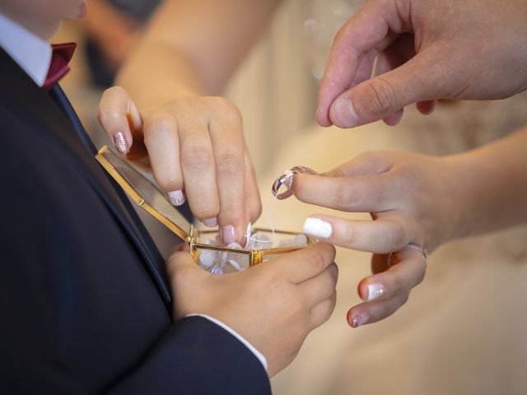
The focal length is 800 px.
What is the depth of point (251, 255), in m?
0.389
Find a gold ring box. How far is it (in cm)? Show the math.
Position in the image: (189, 233)
Opposite edges: (95, 157), (267, 259)
Span in the image = sqrt((267 - 95)**2 + (259 - 157)**2) = 200 px
True span ~ 9.9 cm
Depth = focal length * true span / span in the image = 800 * 9.9 / 200 = 39.6 cm
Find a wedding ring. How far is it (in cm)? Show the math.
Position in the image: (288, 181)
Opposite edges: (272, 194), (308, 167)
Span in the image = sqrt((308 - 272)**2 + (194 - 167)**2) = 45 px
True span ~ 2.3 cm
Depth = focal length * true span / span in the image = 800 * 2.3 / 45 = 40.9 cm
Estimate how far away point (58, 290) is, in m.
0.316
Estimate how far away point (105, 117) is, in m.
0.393
